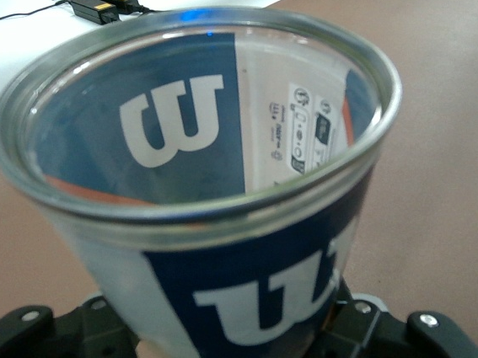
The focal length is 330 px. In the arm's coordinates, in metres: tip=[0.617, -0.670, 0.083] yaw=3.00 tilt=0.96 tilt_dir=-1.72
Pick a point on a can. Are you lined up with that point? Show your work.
Can: at (196, 146)
Going straight down, the gripper lands at: (246, 345)
Gap right in the picture ~ -0.019 m
Gap up in the picture ~ 0.033 m
Picture right, in the arm's axes = (cos(yaw), sin(yaw)) = (cos(3.00), sin(3.00)) = (-0.990, 0.141)
Picture up, in the arm's axes = (-sin(yaw), cos(yaw)) = (-0.141, -0.990)
Move = gap right * picture right + gap up * picture up = -0.019 * (-0.990, 0.141) + 0.033 * (-0.141, -0.990) = (0.014, -0.035) m
Target = tip + move = (0.617, -0.670) + (0.014, -0.035) = (0.631, -0.705) m
Distance to move = sqrt(0.014**2 + (-0.035)**2) = 0.038 m
Lined up (within 0.02 m)? 0.038 >= 0.02, so no
